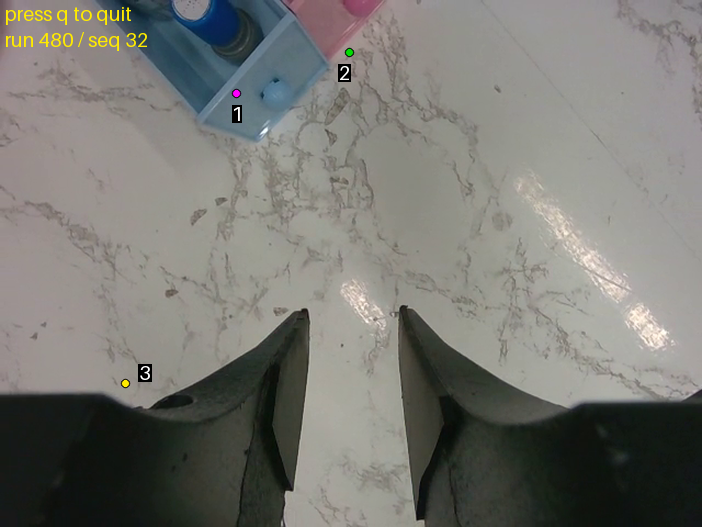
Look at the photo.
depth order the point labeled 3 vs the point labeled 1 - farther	point labeled 3
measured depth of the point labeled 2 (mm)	288
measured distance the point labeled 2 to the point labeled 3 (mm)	298
